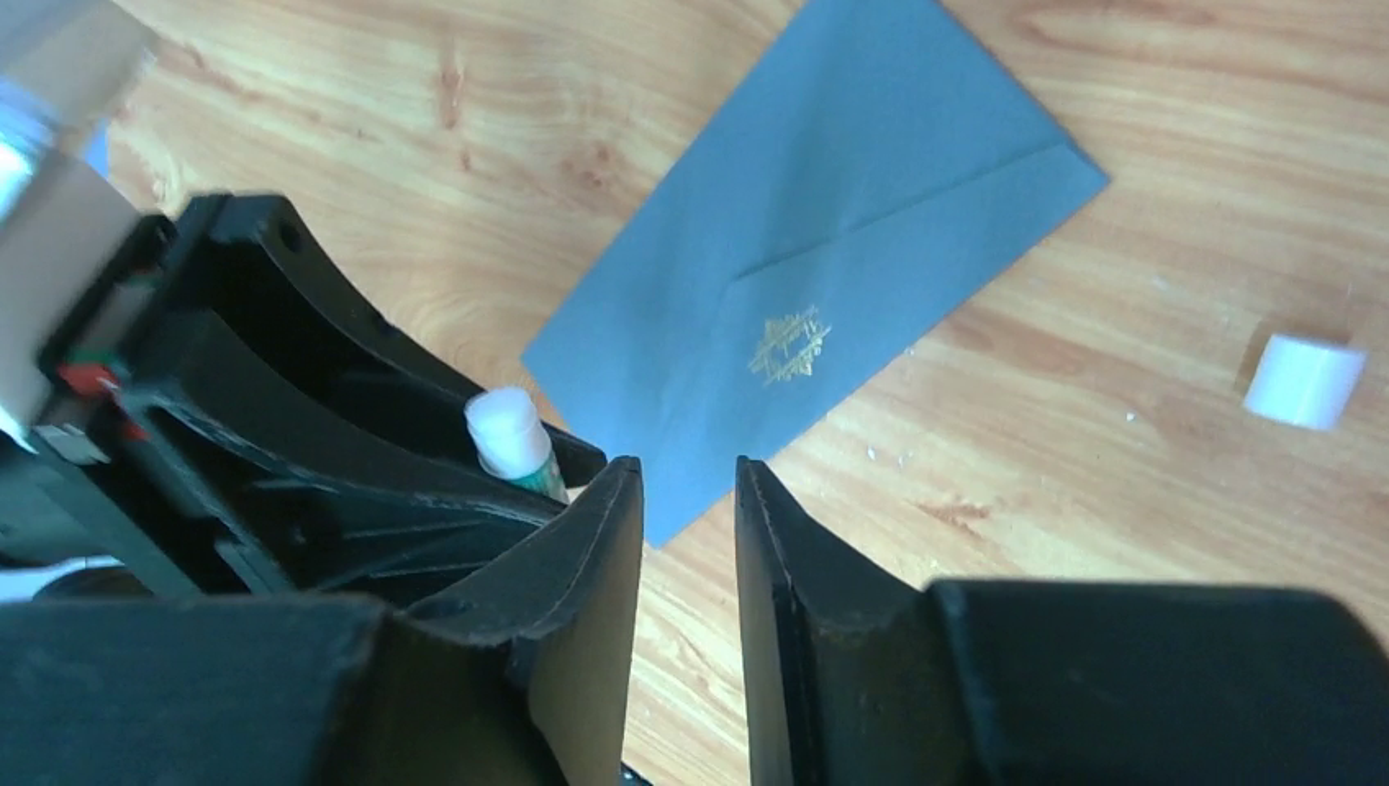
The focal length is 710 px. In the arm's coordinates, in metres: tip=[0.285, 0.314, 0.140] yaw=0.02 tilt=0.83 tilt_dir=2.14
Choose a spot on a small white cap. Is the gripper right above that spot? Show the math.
Small white cap: pixel (1303, 380)
Going straight down, the gripper lands at: (846, 380)
Gap right in the image ≈ 0.124 m
Gap up in the image ≈ 0.013 m
Image right, in the arm's axes = (cos(yaw), sin(yaw)) = (cos(0.02), sin(0.02)) = (1.000, 0.020)
Image up, in the arm's axes = (-sin(yaw), cos(yaw)) = (-0.020, 1.000)
Move = gap right × image right + gap up × image up = 0.124 × (1.000, 0.020) + 0.013 × (-0.020, 1.000) = (0.124, 0.015) m
New position = tip + move = (0.285, 0.314) + (0.124, 0.015) = (0.409, 0.329) m
Length of the move = √(0.124² + 0.015²) = 0.125 m
Lined up (within 0.02 m)? 0.125 ≥ 0.02, so no
